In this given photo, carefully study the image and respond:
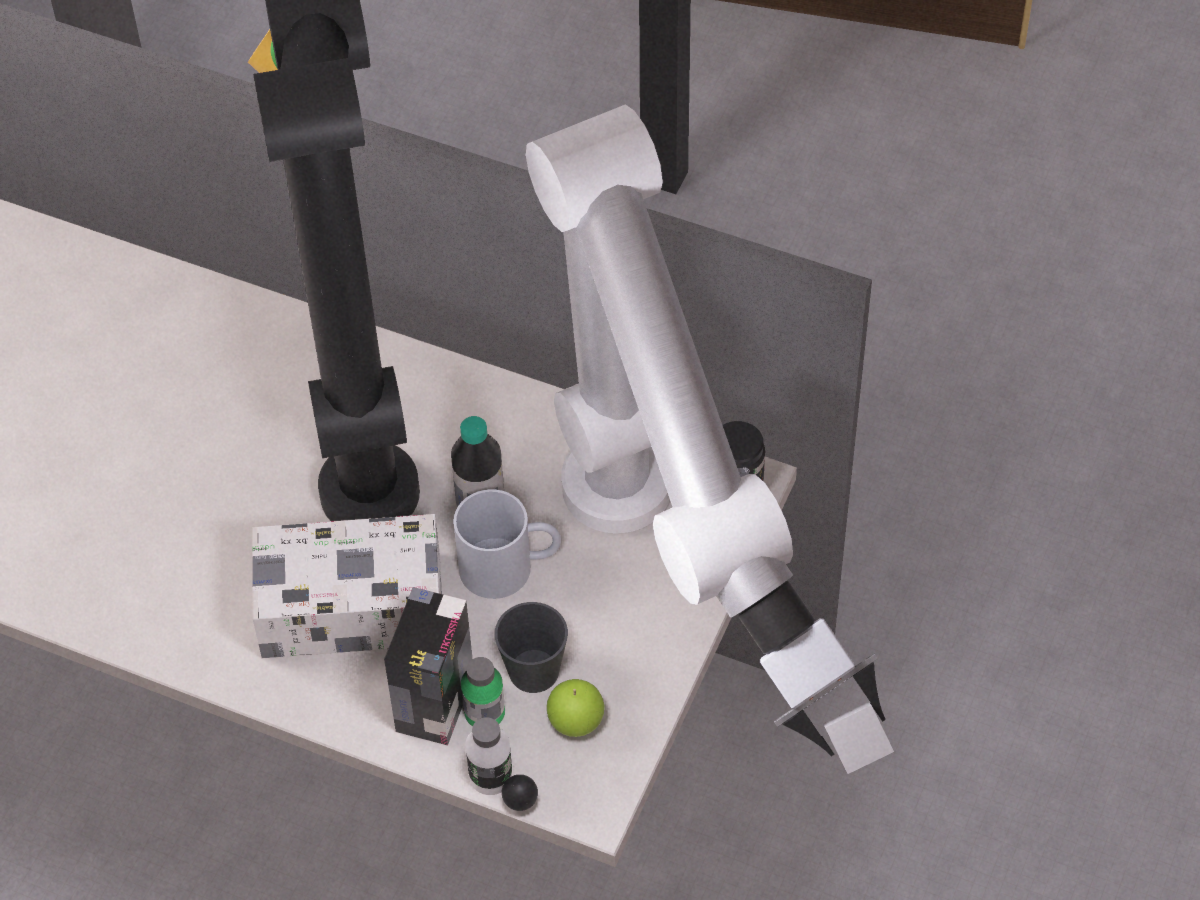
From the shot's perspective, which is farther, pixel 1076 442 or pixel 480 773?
pixel 1076 442

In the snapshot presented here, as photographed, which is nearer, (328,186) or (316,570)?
(328,186)

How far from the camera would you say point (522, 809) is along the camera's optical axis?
9.686 feet

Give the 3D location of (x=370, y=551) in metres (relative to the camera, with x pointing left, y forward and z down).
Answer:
(0.258, 3.066, 0.114)

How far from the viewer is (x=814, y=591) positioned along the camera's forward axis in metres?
3.81

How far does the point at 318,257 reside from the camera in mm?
2841

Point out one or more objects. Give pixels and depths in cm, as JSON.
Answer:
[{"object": "mug", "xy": [496, 543], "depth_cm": 316.7}, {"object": "bottle", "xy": [475, 460], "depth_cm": 307.6}]

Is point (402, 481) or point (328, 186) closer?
point (328, 186)

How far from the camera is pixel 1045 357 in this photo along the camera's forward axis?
4.36m

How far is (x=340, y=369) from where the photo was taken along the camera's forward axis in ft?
9.74

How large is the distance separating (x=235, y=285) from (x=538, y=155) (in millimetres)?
753

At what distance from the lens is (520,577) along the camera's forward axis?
3.12 metres

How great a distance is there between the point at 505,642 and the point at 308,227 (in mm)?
537

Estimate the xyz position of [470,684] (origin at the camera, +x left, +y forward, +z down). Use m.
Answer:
(0.141, 2.972, 0.256)

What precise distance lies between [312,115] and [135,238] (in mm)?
1175

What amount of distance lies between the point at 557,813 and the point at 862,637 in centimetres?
118.5

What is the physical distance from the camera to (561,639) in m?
3.03

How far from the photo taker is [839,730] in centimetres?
271.2
